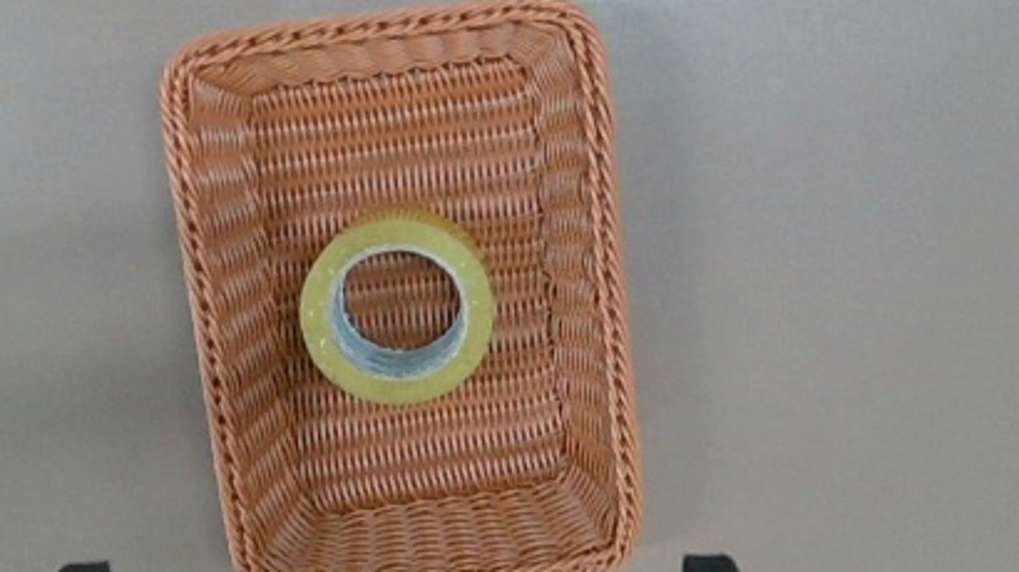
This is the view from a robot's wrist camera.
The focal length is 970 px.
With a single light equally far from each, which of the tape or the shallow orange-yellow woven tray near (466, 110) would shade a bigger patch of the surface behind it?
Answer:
The shallow orange-yellow woven tray.
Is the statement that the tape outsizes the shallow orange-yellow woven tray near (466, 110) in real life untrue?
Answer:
Yes.
